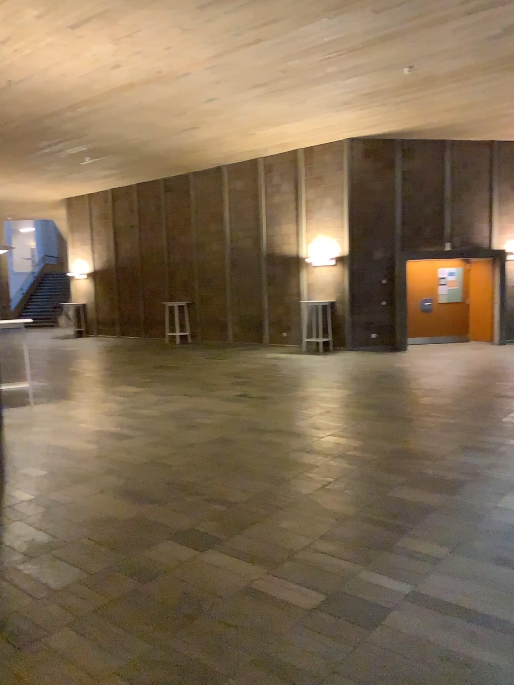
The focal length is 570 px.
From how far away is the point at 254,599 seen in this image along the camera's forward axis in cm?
281

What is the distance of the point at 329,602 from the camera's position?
2775 millimetres

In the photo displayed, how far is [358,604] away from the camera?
275 cm

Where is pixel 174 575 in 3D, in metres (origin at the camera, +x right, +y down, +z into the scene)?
(-0.44, 1.29, 3.06)

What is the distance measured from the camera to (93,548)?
340cm

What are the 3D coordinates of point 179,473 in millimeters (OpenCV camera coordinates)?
(-628, 1139, 4676)

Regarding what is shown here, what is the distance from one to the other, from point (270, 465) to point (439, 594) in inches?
84.9

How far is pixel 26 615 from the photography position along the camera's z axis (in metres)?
2.73

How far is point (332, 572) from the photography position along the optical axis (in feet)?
10.0

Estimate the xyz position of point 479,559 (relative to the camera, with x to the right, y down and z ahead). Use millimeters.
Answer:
(1248, 1254, 3182)

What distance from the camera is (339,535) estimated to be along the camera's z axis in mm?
3521

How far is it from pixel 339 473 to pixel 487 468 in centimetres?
122

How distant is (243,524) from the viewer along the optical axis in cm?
370

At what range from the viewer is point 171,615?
106 inches
